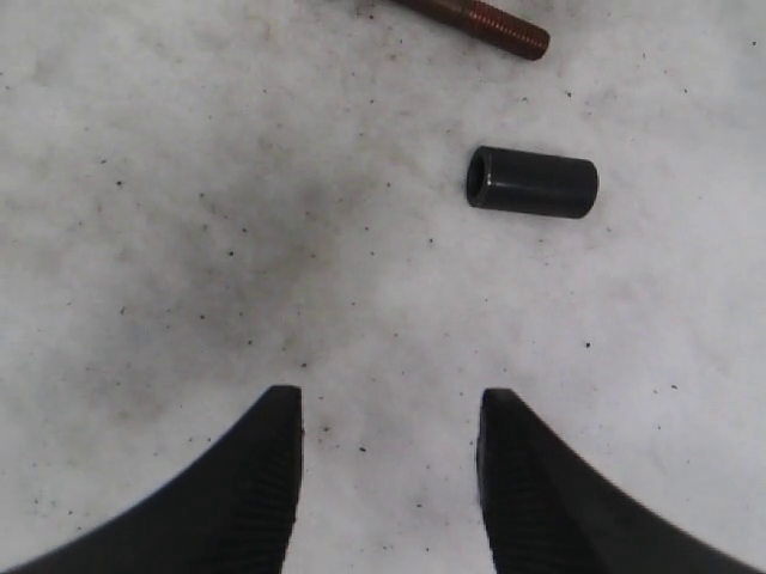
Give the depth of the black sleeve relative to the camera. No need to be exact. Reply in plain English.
The range from the camera to the black sleeve is 164 mm.
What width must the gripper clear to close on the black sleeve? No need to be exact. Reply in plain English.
The real width of the black sleeve is roughly 17 mm.
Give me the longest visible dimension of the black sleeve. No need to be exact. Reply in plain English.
The actual length of the black sleeve is close to 37 mm.
